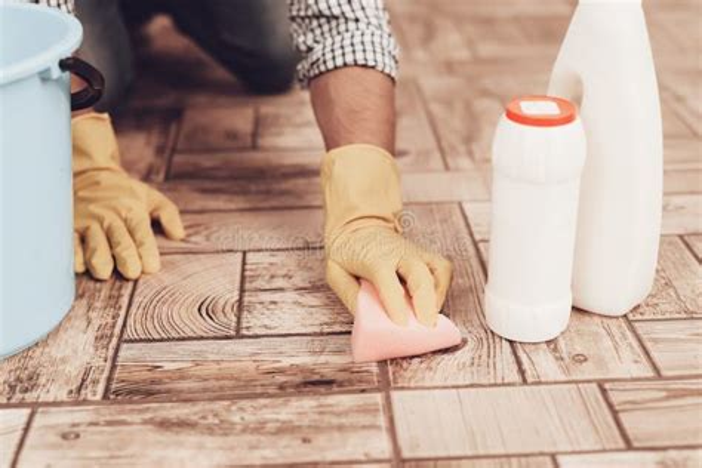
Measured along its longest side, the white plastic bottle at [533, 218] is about 0.2 meters.
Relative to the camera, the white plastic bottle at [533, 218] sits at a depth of 1.4 meters.
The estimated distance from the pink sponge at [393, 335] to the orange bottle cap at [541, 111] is 0.2 meters.
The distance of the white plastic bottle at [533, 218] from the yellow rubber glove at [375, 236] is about 0.2 meters.
